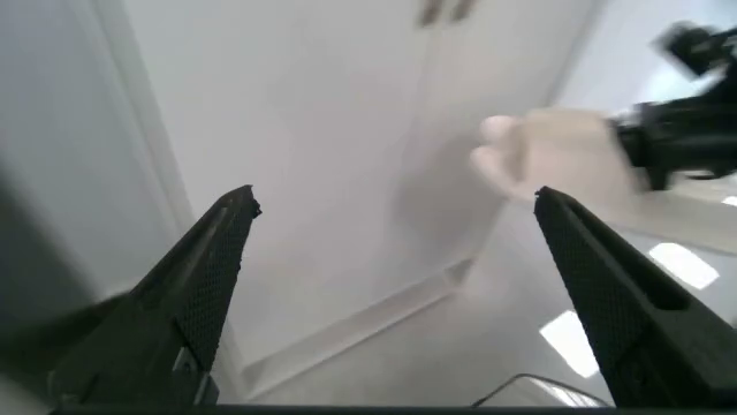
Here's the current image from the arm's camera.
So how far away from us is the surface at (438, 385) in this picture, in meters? The camera is 0.743 meters from the surface at (438, 385).
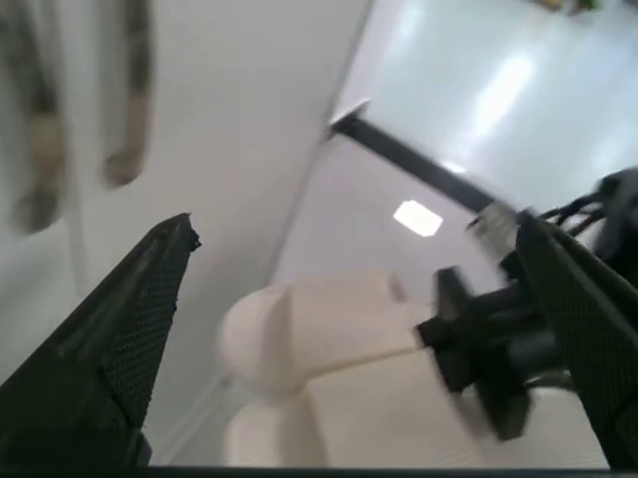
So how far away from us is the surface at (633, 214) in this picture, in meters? The camera is 0.243 meters from the surface at (633, 214).
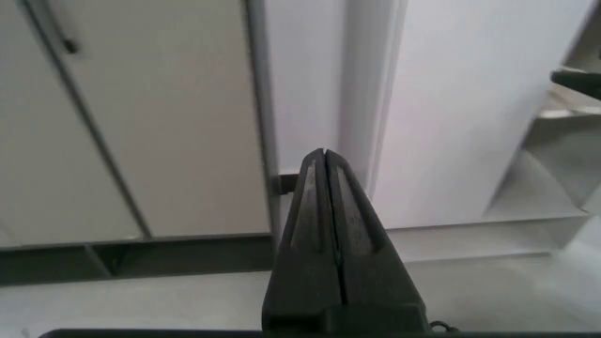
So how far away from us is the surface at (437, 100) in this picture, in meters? The camera is 0.457 meters from the surface at (437, 100).
